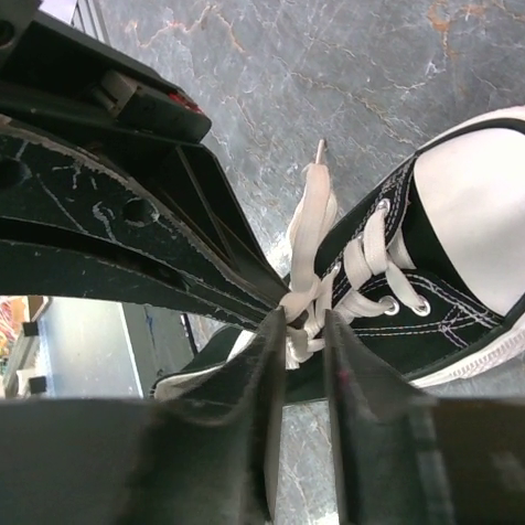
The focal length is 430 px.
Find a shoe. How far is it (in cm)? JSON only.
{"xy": [488, 233], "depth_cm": 14.5}
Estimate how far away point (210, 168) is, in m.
0.171
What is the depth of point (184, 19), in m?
0.388
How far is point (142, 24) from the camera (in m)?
0.457
